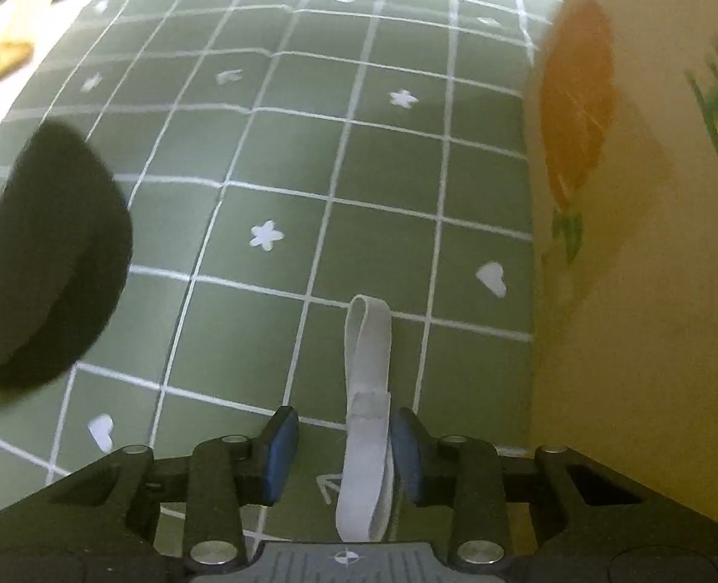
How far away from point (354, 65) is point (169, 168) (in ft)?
0.383

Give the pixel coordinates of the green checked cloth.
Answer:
(289, 154)

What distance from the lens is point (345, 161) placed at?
0.209 m

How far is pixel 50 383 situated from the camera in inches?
6.53

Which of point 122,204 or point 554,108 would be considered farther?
point 122,204

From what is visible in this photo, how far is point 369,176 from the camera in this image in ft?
0.677

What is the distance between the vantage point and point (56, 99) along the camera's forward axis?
0.749 ft

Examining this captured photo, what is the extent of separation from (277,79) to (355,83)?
0.043 metres

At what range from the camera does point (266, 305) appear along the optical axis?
182 millimetres

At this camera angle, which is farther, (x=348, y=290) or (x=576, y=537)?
(x=348, y=290)

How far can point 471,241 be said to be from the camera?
0.197 meters

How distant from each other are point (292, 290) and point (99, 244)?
0.085 metres

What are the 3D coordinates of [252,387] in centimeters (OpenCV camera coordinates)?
(-4.1, 3.8, 17.0)

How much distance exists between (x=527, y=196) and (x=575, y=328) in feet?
0.293

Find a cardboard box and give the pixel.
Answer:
(684, 245)

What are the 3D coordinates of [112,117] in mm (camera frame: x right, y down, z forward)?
(-141, -103, 220)

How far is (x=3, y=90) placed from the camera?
0.775ft

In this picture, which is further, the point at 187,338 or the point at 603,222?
the point at 187,338

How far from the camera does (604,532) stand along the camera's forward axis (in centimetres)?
5.8
